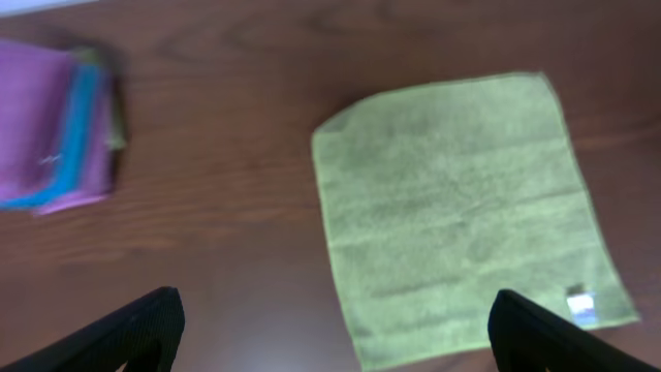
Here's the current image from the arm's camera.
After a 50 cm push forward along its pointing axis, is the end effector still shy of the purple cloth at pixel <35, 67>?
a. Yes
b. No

b.

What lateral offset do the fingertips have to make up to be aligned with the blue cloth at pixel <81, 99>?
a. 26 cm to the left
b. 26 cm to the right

a.

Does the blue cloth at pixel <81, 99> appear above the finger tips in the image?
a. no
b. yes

b.

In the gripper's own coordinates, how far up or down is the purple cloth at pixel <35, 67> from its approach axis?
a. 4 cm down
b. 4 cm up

b.

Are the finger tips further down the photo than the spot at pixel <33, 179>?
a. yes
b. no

a.

